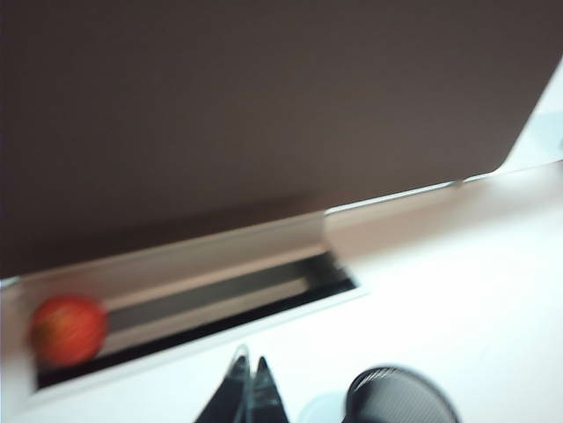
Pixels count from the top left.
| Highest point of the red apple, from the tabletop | 52mm. |
